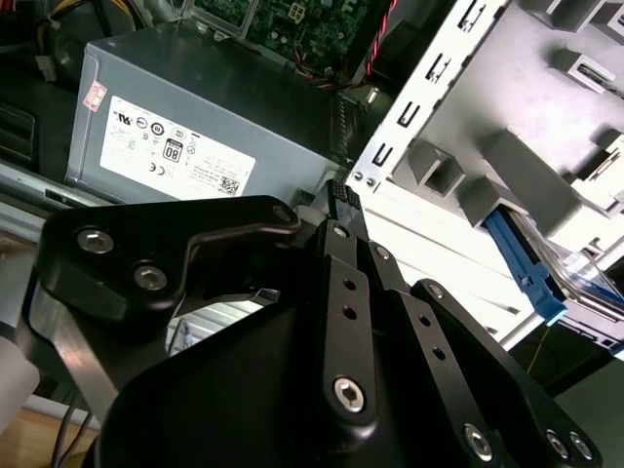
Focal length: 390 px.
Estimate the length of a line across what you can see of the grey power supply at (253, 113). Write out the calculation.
Actual size ≈ 19.2 cm
Endpoints: (76, 113), (358, 113)
Size in pixels = 358 - 76 = 282 px
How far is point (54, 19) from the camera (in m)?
0.257
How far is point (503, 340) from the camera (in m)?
0.496
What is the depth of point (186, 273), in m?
0.078
